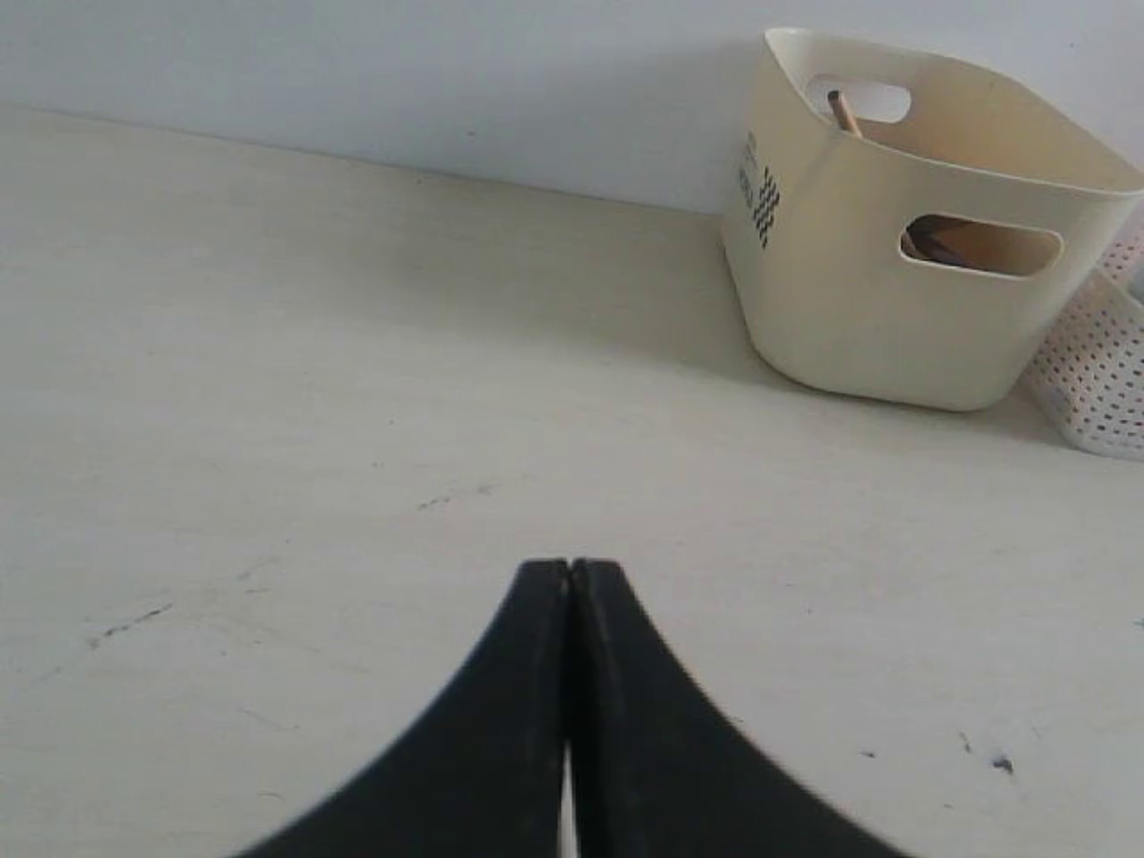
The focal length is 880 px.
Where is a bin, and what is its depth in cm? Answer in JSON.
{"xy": [894, 304], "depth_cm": 45.2}
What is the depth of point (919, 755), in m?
0.314
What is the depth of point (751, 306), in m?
0.524
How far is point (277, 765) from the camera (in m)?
0.272
